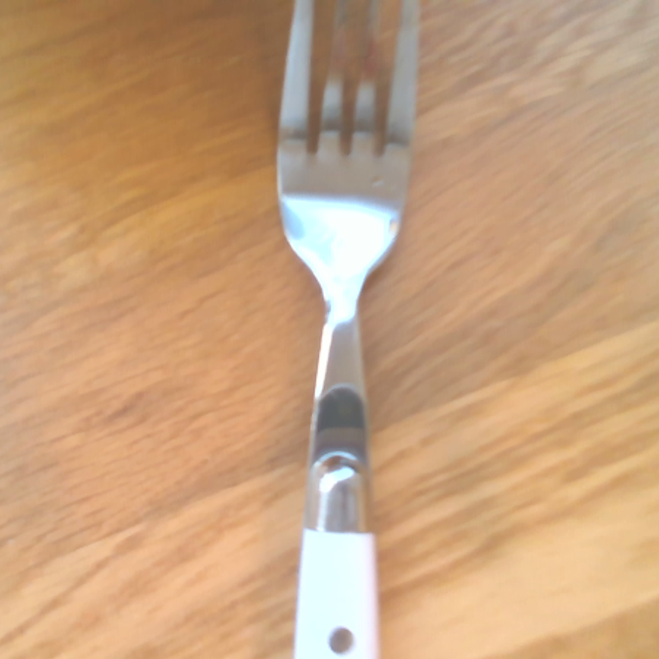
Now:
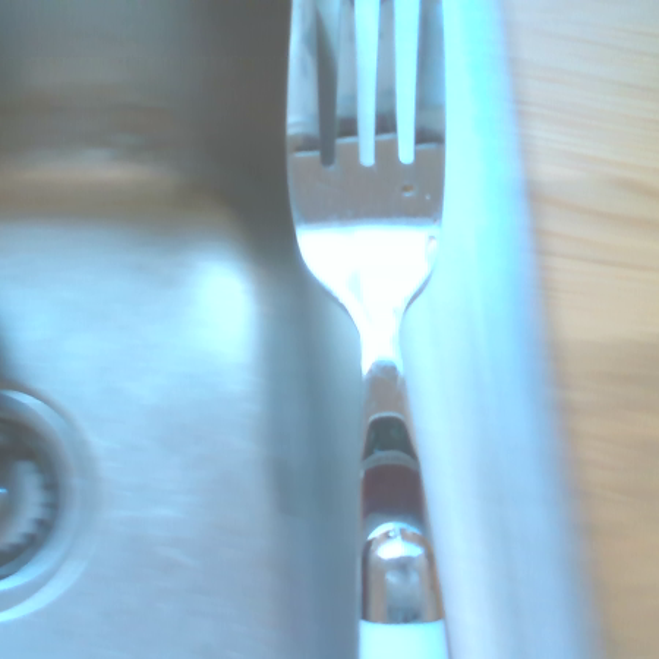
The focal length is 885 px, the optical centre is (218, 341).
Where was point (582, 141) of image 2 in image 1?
out of view
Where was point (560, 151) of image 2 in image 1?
out of view
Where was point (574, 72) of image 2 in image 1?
out of view
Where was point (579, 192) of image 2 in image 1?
out of view
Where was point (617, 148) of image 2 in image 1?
out of view
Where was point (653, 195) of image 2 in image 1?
out of view
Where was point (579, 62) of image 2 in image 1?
out of view
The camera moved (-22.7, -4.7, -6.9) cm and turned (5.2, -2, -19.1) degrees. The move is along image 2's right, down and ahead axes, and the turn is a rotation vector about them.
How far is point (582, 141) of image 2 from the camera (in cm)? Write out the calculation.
In image 1: out of view, so can't triangulate
Estimated depth ≈ 27.5 cm
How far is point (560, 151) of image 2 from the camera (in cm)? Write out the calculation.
In image 1: out of view, so can't triangulate
Estimated depth ≈ 27.4 cm
